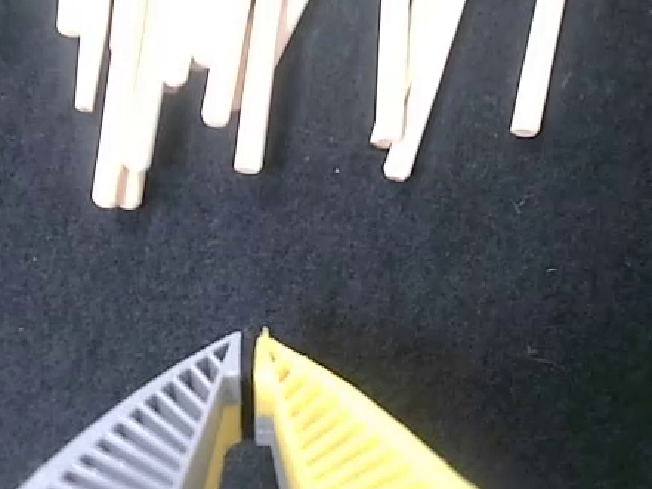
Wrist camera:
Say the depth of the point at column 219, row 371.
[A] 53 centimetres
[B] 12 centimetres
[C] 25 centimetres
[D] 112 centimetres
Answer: B
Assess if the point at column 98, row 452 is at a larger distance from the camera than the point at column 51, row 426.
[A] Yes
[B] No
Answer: B
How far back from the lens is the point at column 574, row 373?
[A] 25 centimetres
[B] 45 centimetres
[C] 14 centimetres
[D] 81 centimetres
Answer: C
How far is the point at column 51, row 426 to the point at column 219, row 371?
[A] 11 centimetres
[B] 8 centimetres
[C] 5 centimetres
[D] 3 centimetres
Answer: C
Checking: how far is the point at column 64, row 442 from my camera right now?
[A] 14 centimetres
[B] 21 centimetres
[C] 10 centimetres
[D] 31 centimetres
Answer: A
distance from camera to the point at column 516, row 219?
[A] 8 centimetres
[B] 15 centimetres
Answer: B
